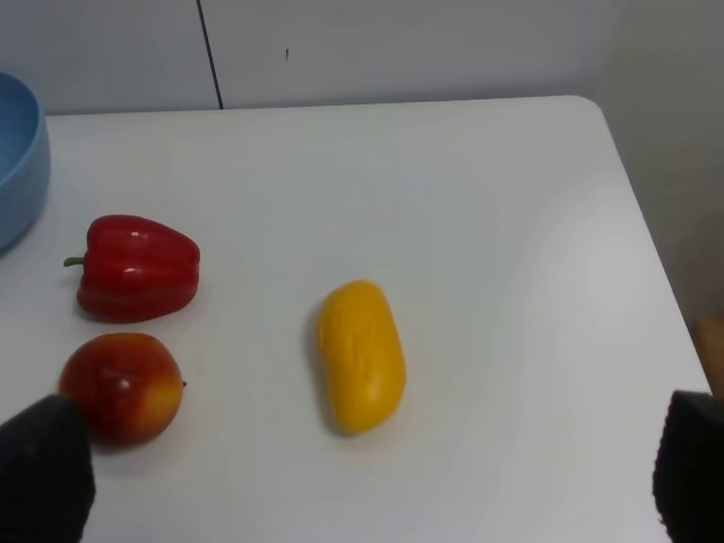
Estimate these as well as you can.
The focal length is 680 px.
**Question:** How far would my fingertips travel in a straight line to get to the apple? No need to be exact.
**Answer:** about 35 cm

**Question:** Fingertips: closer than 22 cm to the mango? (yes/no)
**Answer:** no

